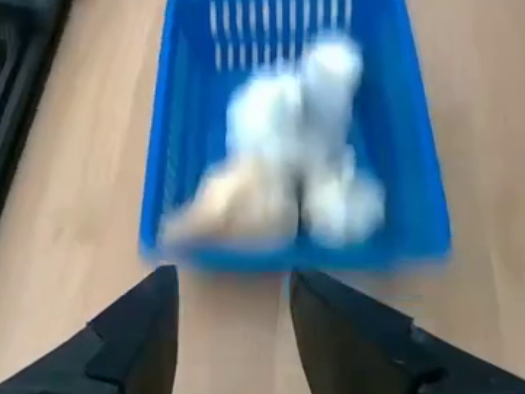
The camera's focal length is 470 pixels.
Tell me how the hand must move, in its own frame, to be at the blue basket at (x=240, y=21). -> 0.014 metres to the right, then 0.066 metres up, then 0.176 metres forward.
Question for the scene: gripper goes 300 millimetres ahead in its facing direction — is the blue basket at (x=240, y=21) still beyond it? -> Nope.
